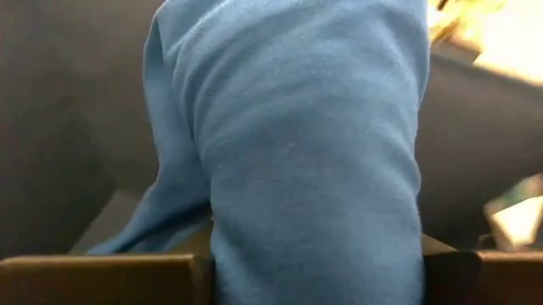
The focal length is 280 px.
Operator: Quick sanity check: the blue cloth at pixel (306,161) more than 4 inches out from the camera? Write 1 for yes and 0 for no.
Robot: 0
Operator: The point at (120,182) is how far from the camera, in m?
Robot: about 0.329 metres
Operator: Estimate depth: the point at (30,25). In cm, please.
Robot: about 20.5 centimetres
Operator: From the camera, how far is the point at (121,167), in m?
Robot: about 0.316 metres
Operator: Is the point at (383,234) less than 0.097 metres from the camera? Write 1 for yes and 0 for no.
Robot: 1
